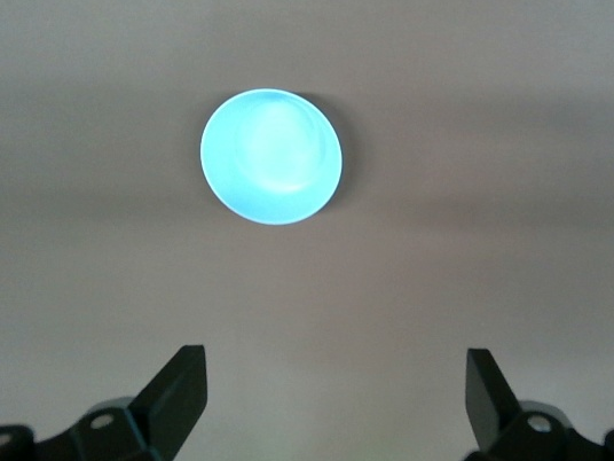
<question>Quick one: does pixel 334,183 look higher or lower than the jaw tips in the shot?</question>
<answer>Higher.</answer>
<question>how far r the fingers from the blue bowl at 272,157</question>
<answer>28.5 centimetres.</answer>
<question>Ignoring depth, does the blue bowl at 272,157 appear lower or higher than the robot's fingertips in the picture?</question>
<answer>Higher.</answer>
